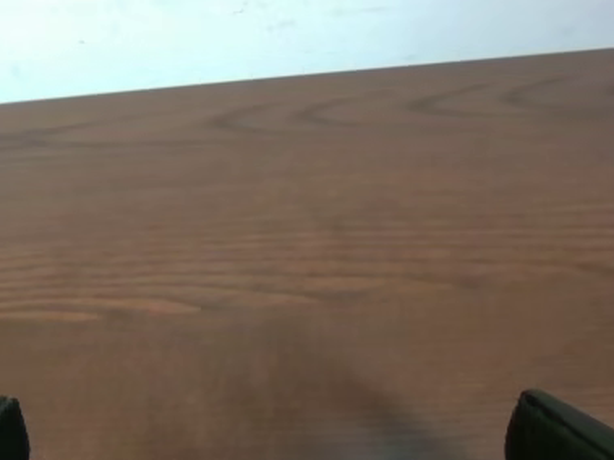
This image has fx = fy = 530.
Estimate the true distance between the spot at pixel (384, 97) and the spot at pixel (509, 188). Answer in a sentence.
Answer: The spot at pixel (384, 97) and the spot at pixel (509, 188) are 18.4 cm apart.
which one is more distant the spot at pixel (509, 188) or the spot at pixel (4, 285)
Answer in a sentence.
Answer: As for the spot at pixel (509, 188) and the spot at pixel (4, 285), the farther away is the spot at pixel (509, 188).
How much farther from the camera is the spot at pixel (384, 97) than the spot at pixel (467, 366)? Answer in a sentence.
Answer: The offset in depth of the spot at pixel (384, 97) relative to the spot at pixel (467, 366) is 26.2 cm.
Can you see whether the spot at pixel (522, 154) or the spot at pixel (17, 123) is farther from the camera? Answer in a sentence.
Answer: Comparing how far the spot at pixel (522, 154) and the spot at pixel (17, 123) are from the camera, the farther is the spot at pixel (17, 123).
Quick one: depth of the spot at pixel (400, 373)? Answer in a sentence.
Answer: The range from the camera to the spot at pixel (400, 373) is 28.3 cm.
